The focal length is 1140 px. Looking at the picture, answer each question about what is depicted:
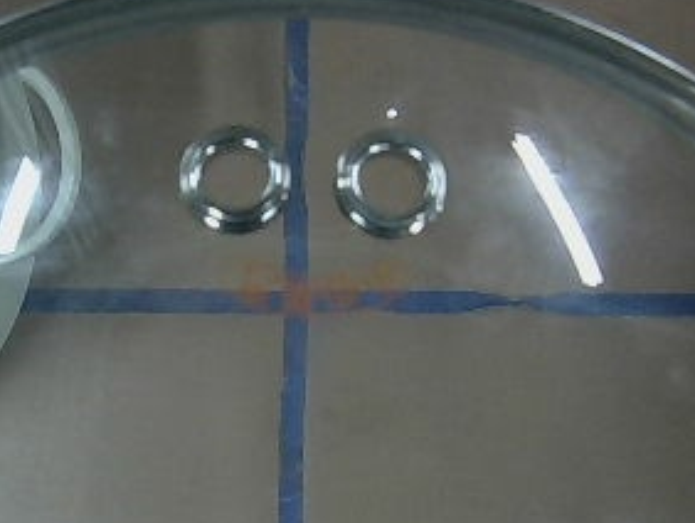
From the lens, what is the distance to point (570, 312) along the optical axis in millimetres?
481

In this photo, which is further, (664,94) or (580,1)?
(580,1)

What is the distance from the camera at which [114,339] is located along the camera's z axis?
1.556 feet

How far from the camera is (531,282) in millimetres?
476

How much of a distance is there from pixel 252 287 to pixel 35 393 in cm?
10.3

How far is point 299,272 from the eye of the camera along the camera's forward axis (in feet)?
1.563

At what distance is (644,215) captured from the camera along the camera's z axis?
0.464 meters

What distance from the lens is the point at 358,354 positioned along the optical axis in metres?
0.479

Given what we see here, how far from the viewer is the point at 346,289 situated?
0.478m

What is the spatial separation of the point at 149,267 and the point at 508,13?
1.002ft

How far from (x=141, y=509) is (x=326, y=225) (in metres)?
0.144

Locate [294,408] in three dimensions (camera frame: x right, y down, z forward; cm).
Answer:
(-2.2, 6.2, 47.9)

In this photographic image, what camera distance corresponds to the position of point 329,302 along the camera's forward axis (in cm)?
47.9

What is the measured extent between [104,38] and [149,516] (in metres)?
0.326

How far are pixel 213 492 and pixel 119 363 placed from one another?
68mm

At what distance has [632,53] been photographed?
0.623ft

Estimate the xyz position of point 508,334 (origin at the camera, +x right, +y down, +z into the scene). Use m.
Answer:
(0.066, 0.031, 0.482)

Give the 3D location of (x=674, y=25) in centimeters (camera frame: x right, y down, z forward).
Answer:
(12.9, -9.3, 48.4)

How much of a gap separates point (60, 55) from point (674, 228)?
0.329 m
